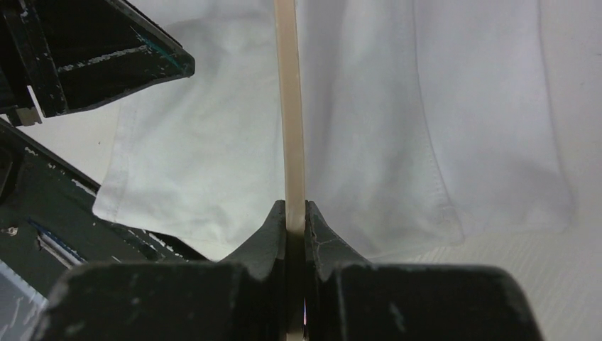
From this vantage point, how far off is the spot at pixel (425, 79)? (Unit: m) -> About 0.197 m.
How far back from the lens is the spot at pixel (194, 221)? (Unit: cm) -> About 24.6 cm.
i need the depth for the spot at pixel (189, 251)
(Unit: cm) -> About 24.8 cm.
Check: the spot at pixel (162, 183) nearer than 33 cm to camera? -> Yep.
